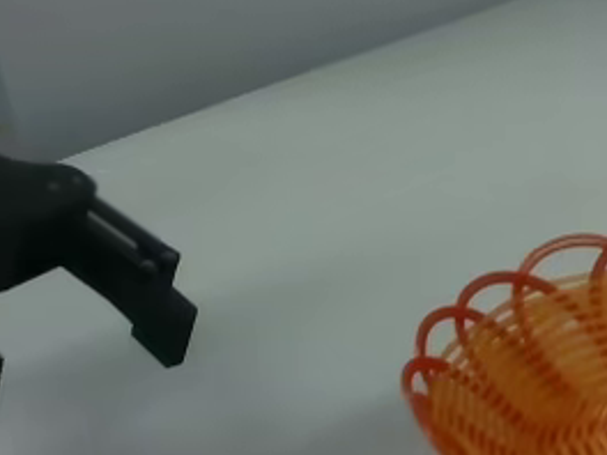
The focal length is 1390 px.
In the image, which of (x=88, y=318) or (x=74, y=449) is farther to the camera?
(x=88, y=318)

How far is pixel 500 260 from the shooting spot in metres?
0.559

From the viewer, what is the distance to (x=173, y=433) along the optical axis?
498mm

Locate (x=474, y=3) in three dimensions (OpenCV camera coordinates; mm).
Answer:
(113, -148, 913)

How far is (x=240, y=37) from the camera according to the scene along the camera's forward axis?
87.4cm

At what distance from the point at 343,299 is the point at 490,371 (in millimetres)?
146

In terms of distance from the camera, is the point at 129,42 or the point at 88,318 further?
the point at 129,42

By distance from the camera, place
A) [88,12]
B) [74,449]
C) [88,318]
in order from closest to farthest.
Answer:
1. [74,449]
2. [88,318]
3. [88,12]

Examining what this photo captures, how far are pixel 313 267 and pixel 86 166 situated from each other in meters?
0.266

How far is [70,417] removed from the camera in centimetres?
53.0

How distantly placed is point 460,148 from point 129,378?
0.745 feet

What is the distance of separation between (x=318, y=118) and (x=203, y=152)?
0.225ft

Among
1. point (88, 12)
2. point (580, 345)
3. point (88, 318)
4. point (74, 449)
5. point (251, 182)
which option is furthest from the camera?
point (88, 12)

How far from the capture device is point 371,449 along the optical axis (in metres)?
0.454

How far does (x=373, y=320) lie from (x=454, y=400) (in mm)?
136

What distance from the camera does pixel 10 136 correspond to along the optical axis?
2.805 feet

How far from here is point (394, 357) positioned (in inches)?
20.03

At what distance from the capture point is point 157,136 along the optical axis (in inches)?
33.20

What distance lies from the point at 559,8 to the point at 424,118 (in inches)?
7.33

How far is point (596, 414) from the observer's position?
41.6 centimetres

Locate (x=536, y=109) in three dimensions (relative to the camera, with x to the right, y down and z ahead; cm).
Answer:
(12.0, -6.1, 71.3)

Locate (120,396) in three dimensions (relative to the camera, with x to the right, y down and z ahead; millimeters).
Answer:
(-70, 65, 535)
